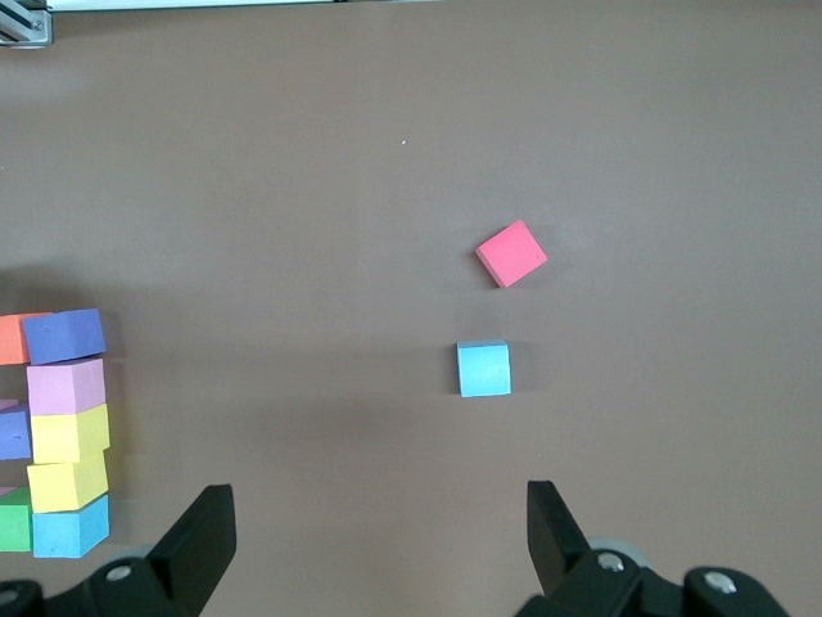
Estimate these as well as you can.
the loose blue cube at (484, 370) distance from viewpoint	60 centimeters
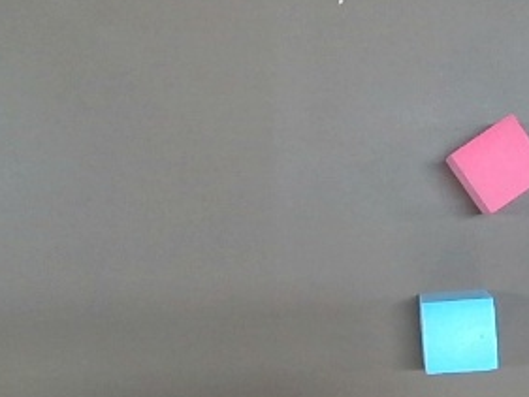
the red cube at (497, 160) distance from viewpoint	59 centimeters
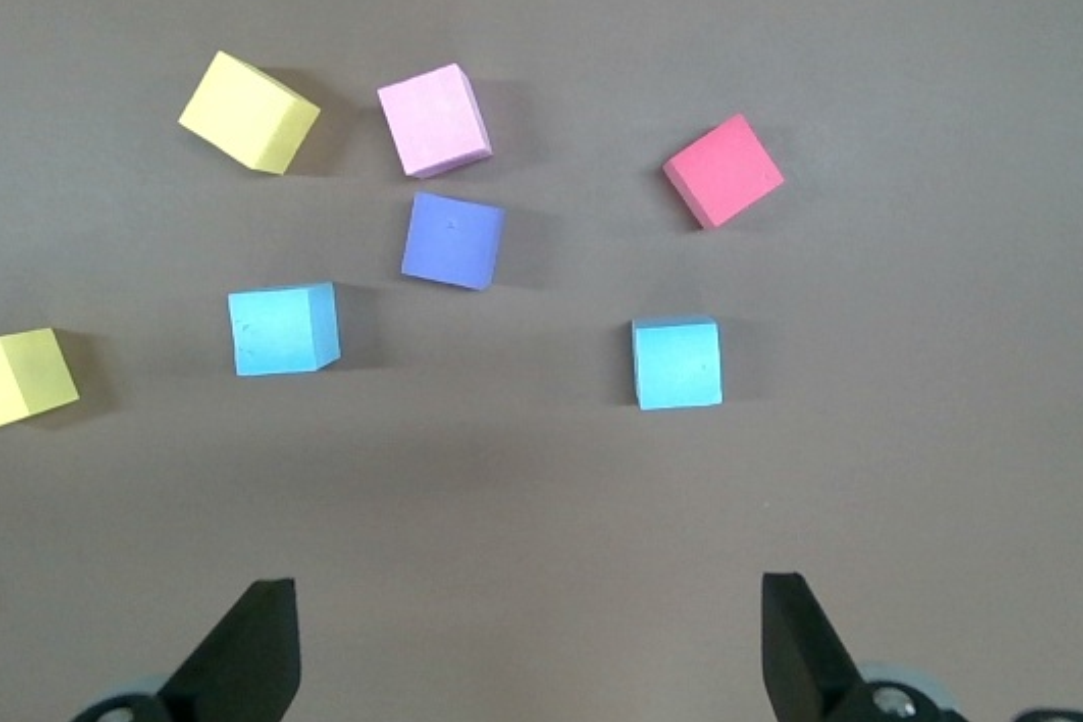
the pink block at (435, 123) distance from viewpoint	56 centimeters
